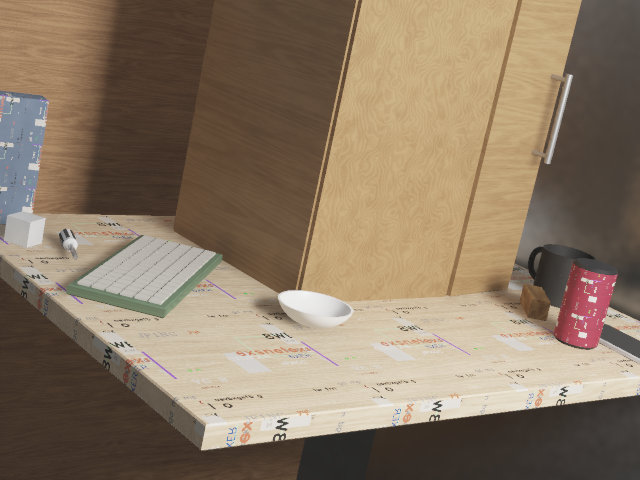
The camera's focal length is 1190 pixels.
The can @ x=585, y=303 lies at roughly one hundred seventy-one centimetres from the camera.
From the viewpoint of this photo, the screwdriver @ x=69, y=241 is one hundred sixty-six centimetres away.
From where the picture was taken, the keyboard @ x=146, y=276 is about one hundred fifty-eight centimetres away.
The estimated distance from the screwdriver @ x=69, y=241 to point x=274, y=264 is twenty-nine centimetres.
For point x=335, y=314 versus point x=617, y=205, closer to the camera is point x=335, y=314.
